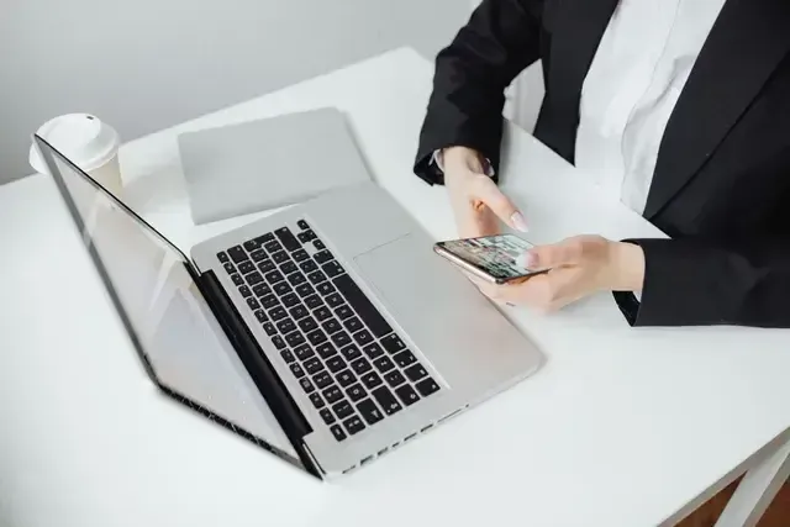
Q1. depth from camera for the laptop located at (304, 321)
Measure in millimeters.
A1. 1098 millimeters

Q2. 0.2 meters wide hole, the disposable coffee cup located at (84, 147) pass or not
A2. yes

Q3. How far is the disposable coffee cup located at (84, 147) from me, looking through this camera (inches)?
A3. 46.8 inches

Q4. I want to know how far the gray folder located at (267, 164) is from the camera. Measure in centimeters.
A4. 128.1 centimeters

